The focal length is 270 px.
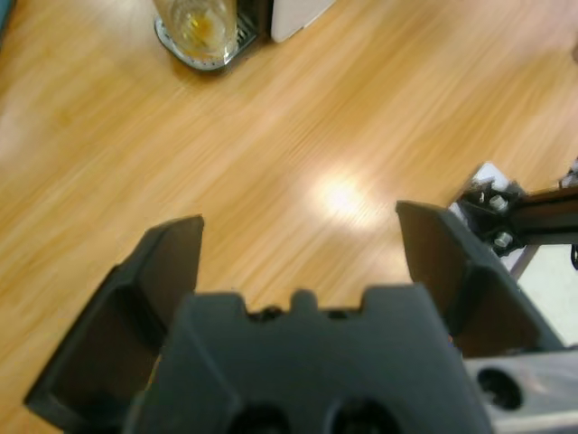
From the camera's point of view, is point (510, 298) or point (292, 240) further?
point (292, 240)

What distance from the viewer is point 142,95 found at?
276 millimetres

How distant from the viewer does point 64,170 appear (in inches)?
10.14

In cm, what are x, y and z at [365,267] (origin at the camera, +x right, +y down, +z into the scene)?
(8.0, 3.7, 30.6)

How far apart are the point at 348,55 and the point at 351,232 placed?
212mm

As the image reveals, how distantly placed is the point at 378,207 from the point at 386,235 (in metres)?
0.034

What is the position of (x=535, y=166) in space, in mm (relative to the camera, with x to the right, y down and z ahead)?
(324, -91, 356)

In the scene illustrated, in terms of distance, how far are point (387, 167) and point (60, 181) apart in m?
0.344

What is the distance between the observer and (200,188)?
279 mm

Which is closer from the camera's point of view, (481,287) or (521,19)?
(481,287)

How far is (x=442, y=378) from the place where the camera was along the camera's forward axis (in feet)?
0.138

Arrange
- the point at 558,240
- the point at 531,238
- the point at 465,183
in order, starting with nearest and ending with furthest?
the point at 558,240 → the point at 531,238 → the point at 465,183

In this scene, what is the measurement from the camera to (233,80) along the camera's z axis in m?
0.293

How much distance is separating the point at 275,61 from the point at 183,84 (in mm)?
105

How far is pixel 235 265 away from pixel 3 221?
221 millimetres

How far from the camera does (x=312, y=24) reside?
12.39 inches

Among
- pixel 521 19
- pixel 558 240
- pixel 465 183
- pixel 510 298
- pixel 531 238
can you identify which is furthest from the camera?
pixel 521 19

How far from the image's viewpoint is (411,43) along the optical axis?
0.336 m

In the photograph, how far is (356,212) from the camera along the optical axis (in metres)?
0.308

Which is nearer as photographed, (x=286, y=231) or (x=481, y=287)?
(x=481, y=287)

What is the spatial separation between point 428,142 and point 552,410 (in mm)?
344

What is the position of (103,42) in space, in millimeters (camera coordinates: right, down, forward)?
(-200, -200, 272)

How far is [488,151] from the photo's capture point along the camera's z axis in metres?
0.344
